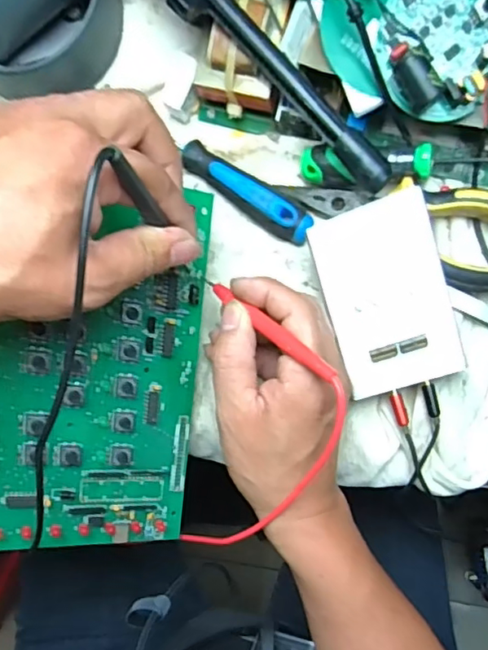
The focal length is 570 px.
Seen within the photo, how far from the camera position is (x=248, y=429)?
303 millimetres

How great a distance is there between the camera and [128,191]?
0.269 m

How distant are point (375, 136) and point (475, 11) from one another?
0.078 meters

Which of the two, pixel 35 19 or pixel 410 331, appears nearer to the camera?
pixel 410 331

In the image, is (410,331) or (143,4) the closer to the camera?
(410,331)

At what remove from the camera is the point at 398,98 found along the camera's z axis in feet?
1.149

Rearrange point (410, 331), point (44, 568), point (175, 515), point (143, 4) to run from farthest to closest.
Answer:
point (44, 568)
point (143, 4)
point (175, 515)
point (410, 331)

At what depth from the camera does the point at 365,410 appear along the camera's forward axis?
1.152 ft

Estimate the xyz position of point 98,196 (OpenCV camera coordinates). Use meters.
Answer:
(-0.059, -0.047, 0.262)

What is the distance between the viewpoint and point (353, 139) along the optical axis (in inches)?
13.77

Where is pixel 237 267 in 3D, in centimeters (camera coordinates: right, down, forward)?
(-0.3, -3.0, 38.7)

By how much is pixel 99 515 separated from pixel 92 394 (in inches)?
3.05

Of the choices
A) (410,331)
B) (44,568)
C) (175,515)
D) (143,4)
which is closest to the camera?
(410,331)

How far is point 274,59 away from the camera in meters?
0.358

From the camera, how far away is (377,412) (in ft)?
1.146

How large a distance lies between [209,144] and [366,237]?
0.126 meters

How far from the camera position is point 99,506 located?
0.348 meters

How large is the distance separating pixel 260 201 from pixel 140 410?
5.80 inches

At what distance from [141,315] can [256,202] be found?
101 mm

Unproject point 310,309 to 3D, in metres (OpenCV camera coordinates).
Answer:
(0.037, -0.004, 0.312)

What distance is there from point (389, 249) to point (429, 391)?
0.274 ft

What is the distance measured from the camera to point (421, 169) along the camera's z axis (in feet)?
1.169

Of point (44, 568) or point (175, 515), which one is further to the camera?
point (44, 568)
